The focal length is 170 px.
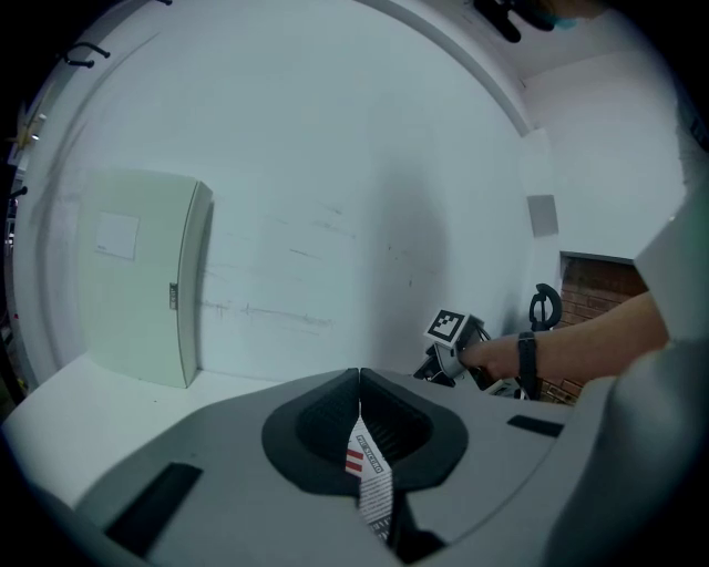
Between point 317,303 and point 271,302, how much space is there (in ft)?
0.268

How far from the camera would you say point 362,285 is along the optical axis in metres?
0.333

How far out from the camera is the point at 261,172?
0.231m

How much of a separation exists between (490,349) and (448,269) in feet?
0.893

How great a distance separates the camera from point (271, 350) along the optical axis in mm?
288

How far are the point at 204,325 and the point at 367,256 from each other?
0.333 m

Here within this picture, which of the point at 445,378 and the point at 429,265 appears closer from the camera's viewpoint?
the point at 445,378

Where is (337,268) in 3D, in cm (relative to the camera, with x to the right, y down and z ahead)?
(-3.7, -2.9, 30.8)

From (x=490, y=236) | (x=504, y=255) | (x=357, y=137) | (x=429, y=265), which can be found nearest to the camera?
(x=357, y=137)

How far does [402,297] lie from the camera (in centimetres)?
37.5

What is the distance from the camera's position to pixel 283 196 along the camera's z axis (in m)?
0.252

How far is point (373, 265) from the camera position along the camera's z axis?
334 mm

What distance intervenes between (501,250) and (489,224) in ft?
0.483

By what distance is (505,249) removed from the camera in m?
0.557

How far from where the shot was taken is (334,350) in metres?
0.335

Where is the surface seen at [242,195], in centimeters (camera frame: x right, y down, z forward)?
(-19.1, -14.8, 22.7)

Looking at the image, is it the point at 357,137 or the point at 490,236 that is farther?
the point at 490,236

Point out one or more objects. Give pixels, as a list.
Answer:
- box [140,276]
- book [372,480]
